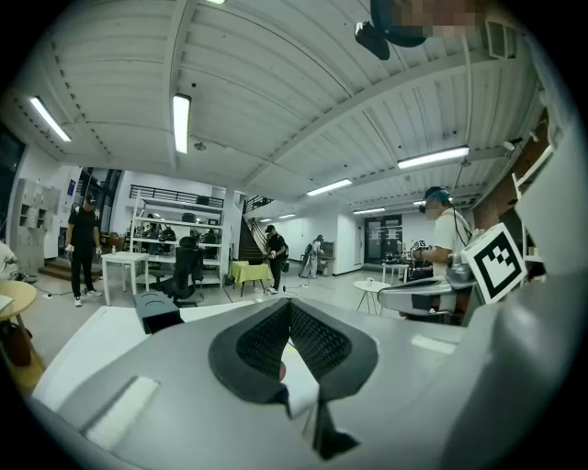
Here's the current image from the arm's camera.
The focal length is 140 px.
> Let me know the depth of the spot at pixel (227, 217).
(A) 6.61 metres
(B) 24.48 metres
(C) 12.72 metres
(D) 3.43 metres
D
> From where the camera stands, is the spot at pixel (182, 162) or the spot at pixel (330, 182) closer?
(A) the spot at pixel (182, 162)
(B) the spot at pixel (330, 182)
A
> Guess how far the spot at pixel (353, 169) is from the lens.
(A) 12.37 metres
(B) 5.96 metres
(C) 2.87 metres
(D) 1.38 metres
C
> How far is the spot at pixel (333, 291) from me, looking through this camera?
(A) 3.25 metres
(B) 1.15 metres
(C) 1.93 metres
A
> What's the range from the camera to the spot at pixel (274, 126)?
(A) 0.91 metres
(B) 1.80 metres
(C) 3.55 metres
B
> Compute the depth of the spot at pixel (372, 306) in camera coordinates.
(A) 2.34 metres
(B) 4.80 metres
A
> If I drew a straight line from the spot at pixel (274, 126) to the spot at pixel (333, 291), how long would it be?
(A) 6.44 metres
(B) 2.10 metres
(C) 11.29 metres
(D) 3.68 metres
D
